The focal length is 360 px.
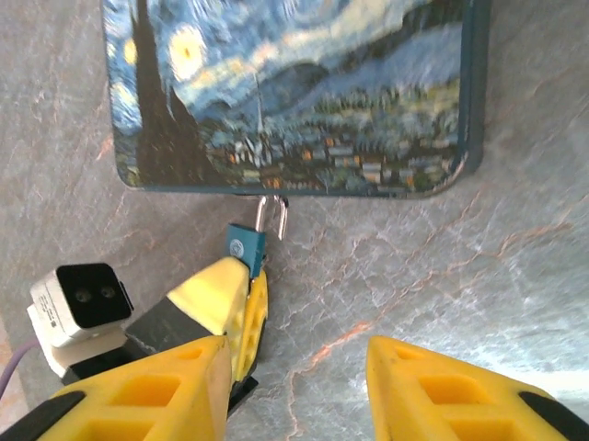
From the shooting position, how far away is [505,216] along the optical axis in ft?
0.54

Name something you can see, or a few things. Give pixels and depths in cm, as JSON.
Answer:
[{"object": "desk", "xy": [386, 266], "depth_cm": 19.9}, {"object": "painted box", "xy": [294, 92], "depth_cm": 13.0}]

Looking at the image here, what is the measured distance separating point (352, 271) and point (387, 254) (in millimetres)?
24

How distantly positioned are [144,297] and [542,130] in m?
0.32

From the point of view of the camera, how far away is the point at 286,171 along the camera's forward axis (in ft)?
0.45

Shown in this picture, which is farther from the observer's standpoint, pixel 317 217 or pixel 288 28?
pixel 317 217

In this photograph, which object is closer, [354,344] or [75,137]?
[354,344]

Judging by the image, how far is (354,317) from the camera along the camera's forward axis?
21.4 cm

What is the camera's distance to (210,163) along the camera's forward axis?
0.513 ft

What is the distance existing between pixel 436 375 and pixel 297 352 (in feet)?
0.60

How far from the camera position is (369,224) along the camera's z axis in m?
0.20

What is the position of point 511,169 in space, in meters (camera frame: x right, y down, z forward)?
(0.096, -0.022, 0.161)

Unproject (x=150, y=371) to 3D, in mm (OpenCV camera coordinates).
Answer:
(-29, 31, 71)

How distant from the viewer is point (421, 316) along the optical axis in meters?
0.19

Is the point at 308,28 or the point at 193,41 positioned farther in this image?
the point at 193,41

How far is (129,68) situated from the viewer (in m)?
0.18

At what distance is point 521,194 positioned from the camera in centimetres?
16.1

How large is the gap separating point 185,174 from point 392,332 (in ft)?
0.46
